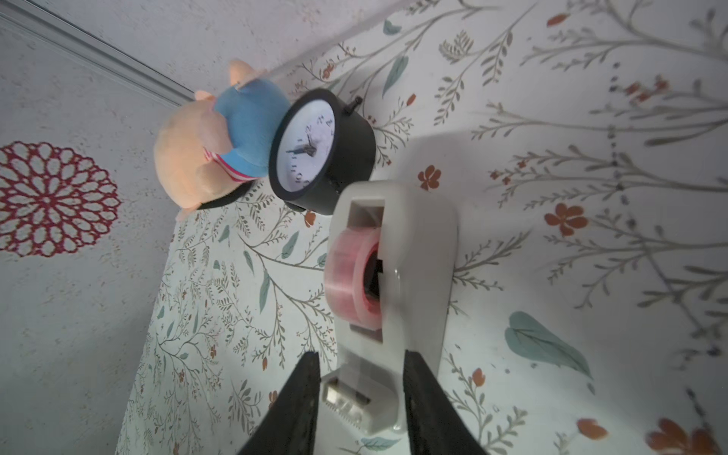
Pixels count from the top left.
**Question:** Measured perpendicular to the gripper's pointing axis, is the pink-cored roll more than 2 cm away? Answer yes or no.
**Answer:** no

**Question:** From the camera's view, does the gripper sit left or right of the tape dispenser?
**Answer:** left

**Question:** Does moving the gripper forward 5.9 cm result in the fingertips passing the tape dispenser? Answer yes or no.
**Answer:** yes

